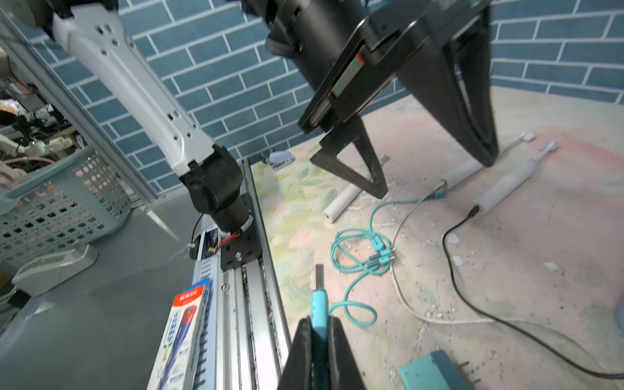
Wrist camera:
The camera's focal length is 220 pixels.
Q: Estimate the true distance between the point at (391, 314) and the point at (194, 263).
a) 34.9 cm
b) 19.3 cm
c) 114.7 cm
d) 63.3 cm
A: a) 34.9 cm
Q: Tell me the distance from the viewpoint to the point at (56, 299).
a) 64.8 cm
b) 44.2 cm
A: b) 44.2 cm
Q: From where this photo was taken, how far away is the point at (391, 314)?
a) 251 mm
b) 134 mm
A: a) 251 mm
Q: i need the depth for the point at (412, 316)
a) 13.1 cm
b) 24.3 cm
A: b) 24.3 cm
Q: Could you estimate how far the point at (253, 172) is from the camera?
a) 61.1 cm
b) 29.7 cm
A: a) 61.1 cm
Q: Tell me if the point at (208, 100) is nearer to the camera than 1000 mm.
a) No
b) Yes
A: b) Yes
